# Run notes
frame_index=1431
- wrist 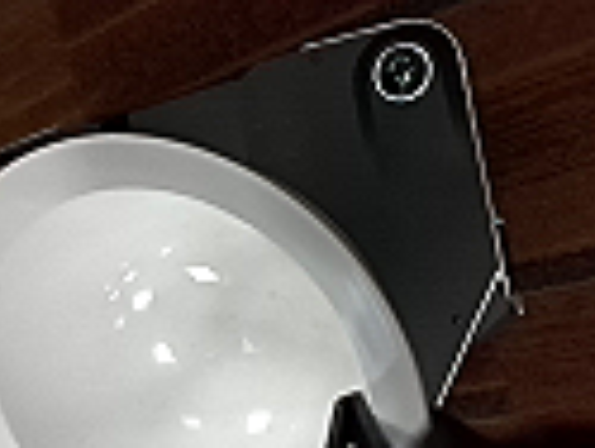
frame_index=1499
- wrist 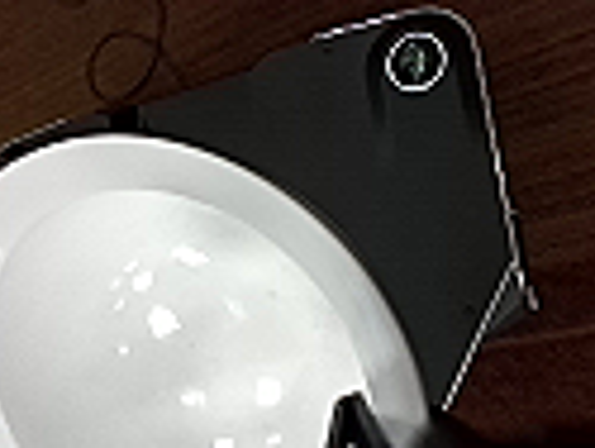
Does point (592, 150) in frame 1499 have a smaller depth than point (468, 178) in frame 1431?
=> No.
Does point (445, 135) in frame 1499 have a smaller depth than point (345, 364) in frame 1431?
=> No.
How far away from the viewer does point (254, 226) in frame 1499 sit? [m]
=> 0.157 meters.
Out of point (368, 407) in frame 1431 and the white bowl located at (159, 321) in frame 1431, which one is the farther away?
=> The white bowl located at (159, 321) in frame 1431.
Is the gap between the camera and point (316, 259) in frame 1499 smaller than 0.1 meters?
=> No.
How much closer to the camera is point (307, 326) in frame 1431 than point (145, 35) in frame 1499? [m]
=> 0.618 meters.
